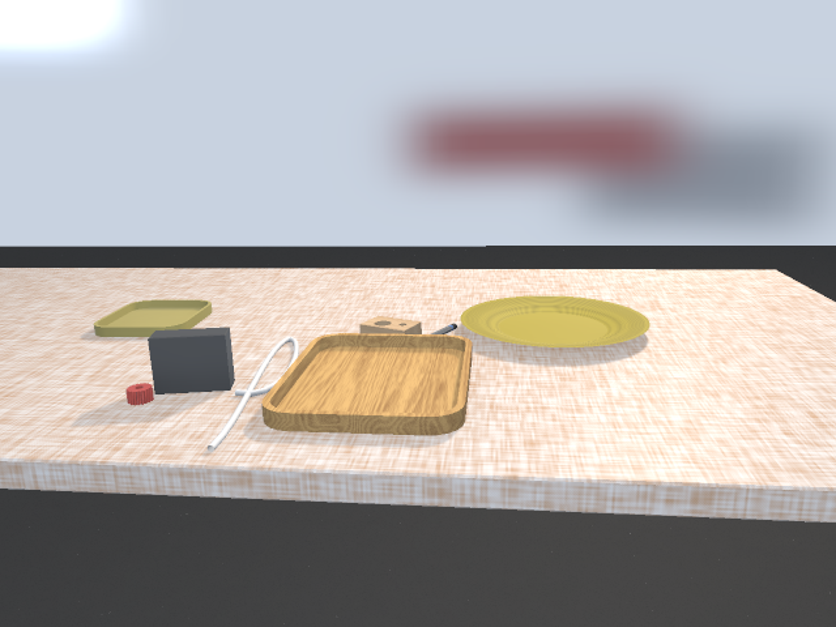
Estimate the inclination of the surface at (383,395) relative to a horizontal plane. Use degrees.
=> 0
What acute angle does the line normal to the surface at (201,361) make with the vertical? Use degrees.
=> 90
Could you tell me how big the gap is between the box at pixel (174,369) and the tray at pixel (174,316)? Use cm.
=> 18.7
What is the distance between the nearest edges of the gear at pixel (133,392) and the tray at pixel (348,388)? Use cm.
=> 13.0
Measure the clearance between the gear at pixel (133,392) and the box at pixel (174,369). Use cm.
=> 0.5
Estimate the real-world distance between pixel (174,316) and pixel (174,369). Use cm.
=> 31.4
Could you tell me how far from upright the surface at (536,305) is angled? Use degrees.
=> 76
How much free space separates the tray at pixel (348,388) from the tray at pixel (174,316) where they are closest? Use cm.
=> 21.6
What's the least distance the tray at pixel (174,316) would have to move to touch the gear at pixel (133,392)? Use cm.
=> 21.5
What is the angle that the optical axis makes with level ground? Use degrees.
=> 16
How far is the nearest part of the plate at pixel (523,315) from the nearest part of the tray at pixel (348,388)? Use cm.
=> 2.5
